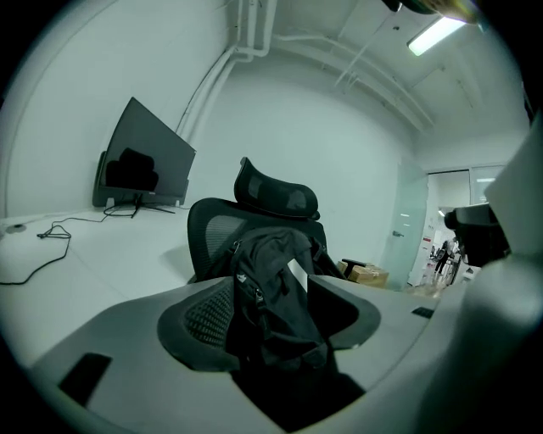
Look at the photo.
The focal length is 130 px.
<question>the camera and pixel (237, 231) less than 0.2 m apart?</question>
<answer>No.</answer>
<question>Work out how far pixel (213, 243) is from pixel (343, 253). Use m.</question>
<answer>1.942 m.</answer>
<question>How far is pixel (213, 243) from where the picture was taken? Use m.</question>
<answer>0.235 m.</answer>
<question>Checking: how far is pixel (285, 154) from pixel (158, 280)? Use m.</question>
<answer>1.575 m.</answer>
